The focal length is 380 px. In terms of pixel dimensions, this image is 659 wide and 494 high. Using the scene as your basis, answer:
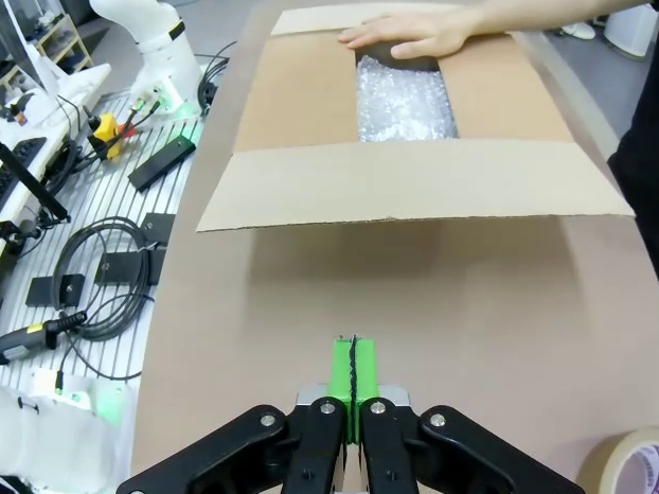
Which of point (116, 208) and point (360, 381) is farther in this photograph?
point (116, 208)

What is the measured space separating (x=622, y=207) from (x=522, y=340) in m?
0.161

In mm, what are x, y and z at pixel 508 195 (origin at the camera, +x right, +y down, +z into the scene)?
(134, -39, 266)

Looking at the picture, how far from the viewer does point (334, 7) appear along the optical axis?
0.520 m

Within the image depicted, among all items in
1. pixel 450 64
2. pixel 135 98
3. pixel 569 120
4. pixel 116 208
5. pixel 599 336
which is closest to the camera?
pixel 599 336

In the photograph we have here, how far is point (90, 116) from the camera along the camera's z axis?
28.39 inches

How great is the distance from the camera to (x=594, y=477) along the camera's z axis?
0.228 m

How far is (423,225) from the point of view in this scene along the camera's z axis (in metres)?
0.419

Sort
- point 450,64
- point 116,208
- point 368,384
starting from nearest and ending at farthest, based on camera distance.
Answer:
1. point 368,384
2. point 450,64
3. point 116,208

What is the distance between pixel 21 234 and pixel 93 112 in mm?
453

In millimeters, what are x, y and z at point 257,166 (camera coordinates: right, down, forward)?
(-63, -70, 327)

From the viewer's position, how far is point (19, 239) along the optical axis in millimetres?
648

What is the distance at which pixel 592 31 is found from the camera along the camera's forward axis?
2.296 m

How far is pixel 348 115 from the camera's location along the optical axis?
0.369 meters

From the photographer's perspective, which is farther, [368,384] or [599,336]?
[599,336]

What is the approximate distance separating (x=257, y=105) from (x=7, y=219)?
0.689 m

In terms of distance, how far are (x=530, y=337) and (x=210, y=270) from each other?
0.348 metres

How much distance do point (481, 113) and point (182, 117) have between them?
2.283ft

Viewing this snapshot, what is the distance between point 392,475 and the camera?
3.05 inches

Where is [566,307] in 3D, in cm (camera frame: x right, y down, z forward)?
(24.8, 6.3, 34.4)

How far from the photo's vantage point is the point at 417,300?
1.220 feet

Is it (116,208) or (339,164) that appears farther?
(116,208)

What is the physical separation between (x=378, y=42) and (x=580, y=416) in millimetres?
492
